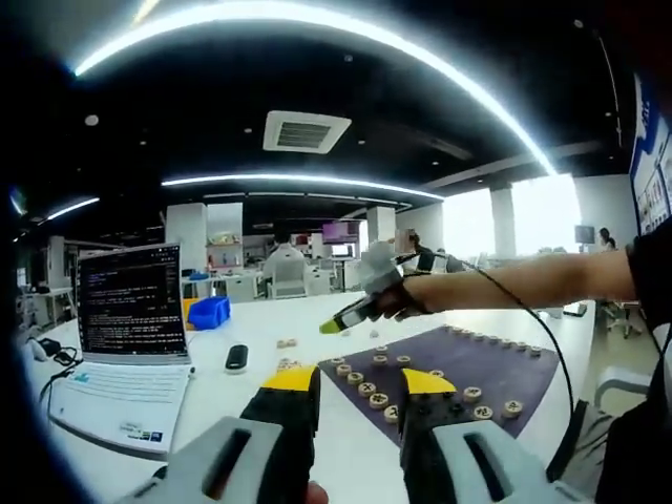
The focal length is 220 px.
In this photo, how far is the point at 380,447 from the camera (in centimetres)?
19.1

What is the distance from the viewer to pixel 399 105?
2032 millimetres

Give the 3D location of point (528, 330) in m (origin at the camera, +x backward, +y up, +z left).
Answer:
(-0.454, -0.165, -0.490)

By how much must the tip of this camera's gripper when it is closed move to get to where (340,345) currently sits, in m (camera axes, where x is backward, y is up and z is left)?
(-0.386, -0.130, 0.024)

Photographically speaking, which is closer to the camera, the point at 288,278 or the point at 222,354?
the point at 222,354

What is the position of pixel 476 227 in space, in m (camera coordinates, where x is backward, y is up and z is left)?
(-4.826, 1.074, -3.086)

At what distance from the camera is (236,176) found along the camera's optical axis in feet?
11.070

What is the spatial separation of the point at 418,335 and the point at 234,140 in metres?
3.113

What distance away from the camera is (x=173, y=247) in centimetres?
34.5

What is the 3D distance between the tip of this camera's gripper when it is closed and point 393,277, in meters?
0.240

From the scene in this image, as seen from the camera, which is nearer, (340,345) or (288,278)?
(340,345)

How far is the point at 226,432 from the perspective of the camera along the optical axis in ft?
0.154

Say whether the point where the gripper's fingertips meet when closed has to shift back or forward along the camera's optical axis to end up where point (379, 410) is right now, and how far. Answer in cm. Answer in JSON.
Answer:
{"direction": "forward", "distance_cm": 13.9}

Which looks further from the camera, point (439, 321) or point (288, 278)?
point (288, 278)

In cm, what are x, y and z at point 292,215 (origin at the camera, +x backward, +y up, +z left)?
(-597.2, 154.5, 167.6)

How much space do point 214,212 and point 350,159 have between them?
268.5 cm

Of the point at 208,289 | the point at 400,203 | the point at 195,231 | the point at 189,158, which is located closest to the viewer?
the point at 189,158

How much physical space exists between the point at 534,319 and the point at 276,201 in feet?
20.036

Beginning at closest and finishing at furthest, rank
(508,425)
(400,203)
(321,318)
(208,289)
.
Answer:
(508,425), (321,318), (208,289), (400,203)

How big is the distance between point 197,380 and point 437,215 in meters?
6.421

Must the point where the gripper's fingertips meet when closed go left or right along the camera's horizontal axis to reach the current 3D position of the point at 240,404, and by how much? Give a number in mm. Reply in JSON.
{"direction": "left", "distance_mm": 165}

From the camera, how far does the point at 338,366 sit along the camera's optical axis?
38.1 cm

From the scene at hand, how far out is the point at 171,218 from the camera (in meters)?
3.883

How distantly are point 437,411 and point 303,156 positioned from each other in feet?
12.437

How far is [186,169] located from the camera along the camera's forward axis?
2.623m

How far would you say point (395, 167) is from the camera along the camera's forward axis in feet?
13.117

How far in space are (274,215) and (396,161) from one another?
11.967 ft
